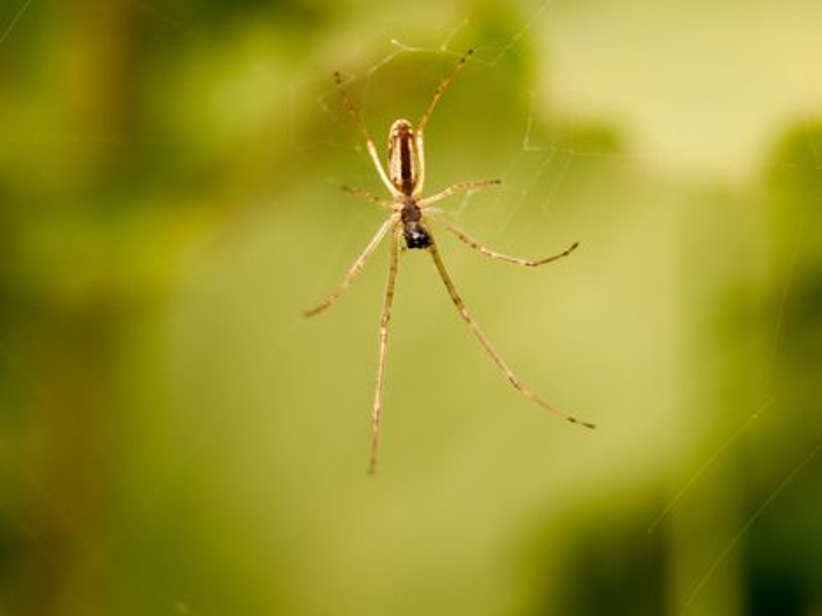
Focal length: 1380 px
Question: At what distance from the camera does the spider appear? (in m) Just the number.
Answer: 0.080

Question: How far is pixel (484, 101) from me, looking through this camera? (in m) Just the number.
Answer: 0.076

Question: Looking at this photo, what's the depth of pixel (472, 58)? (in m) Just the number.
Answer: 0.075

